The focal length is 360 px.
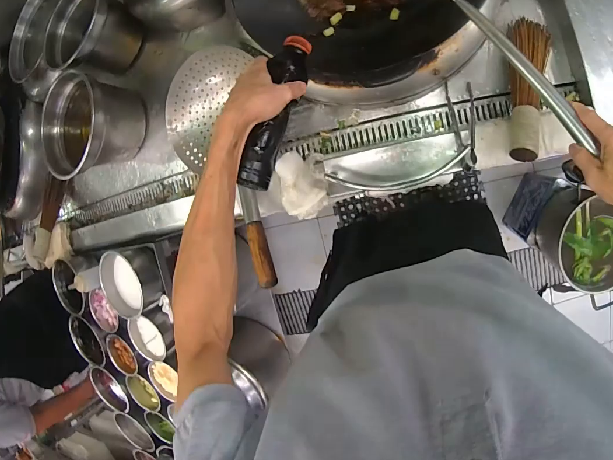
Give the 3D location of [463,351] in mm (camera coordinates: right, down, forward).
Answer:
(121, 102, 259)

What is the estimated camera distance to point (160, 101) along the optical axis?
0.79 meters

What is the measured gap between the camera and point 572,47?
46.5 centimetres

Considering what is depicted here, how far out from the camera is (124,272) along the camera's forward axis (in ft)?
2.46

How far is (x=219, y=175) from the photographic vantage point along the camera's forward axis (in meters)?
0.37

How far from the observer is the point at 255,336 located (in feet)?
4.90

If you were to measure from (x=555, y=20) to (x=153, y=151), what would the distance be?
0.95 metres

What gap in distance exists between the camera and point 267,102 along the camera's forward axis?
0.39 metres

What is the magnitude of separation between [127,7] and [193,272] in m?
0.71

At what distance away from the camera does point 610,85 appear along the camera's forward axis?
1.421 feet

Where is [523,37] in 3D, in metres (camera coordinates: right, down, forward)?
(0.371, -0.343, 0.482)

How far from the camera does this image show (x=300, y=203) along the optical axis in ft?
1.99

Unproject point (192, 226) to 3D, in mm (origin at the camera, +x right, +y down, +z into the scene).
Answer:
(-123, -2, 374)

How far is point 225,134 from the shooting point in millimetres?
372

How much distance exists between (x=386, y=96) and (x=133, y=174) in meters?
0.65
